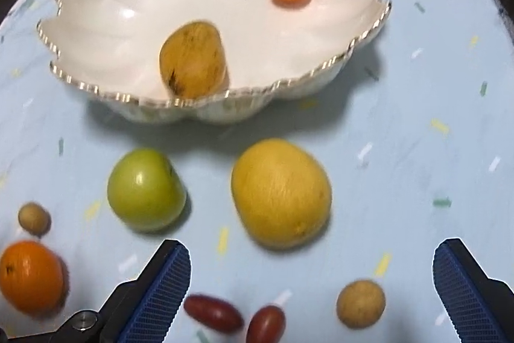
Operator: If detections are sorted by top-left-origin y in ascending order, which comes first, the yellow lemon or the mango?
Robot: the mango
Operator: Would the yellow lemon have to move leftward in the image to sit directly above or below the green apple?
Robot: yes
Operator: In a left-right mirrored copy of the photo, which side of the mango is the yellow lemon on, right or left?
Robot: left
Operator: Moving your eyes downward from the top of the picture, which do you hit first: the green apple or the mango?
Robot: the mango
